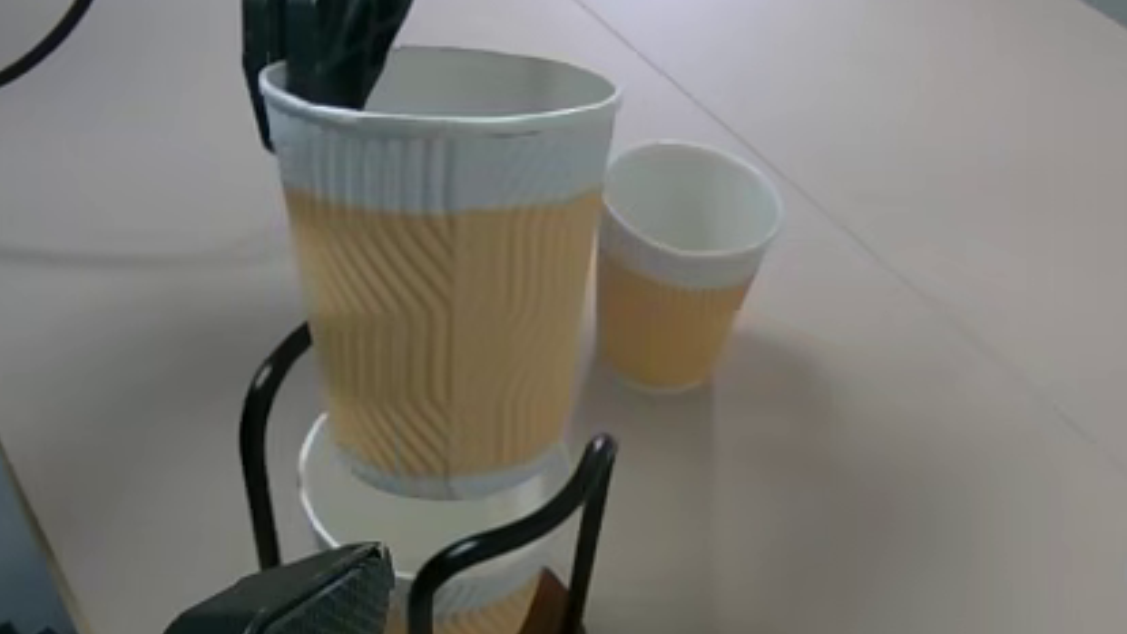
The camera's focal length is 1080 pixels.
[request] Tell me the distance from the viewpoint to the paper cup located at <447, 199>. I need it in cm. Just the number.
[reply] 20.1
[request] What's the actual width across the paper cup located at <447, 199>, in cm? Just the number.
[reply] 6.0
